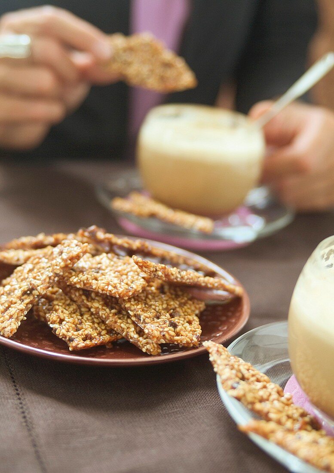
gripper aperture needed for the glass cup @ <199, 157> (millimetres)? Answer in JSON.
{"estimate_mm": 90}
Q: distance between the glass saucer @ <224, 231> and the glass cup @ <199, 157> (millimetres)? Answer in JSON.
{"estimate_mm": 58}
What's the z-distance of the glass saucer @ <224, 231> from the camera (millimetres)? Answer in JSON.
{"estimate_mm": 509}
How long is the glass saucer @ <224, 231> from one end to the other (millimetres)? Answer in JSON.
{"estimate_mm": 134}
